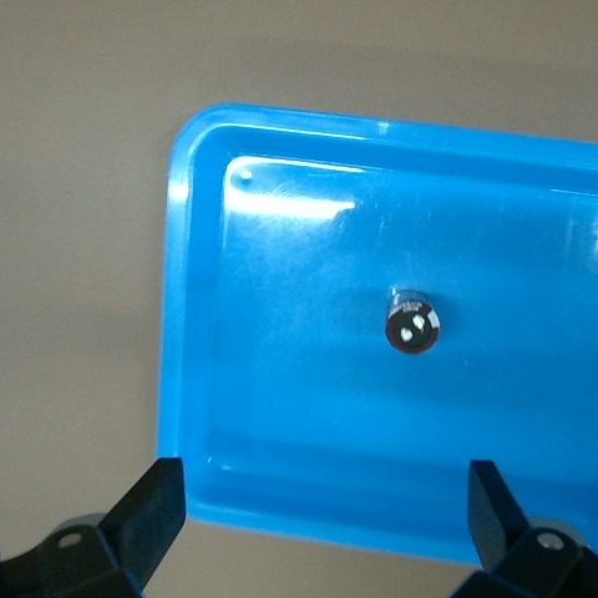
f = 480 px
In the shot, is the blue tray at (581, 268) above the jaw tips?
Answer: Yes.
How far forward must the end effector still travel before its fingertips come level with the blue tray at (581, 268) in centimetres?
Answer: Approximately 14.3 cm.
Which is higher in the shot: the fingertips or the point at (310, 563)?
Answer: In the shot, the fingertips appear higher than the point at (310, 563).
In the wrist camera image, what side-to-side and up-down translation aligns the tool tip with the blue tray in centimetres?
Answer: Move 15.0 cm to the right and 7.2 cm up to align with the blue tray.
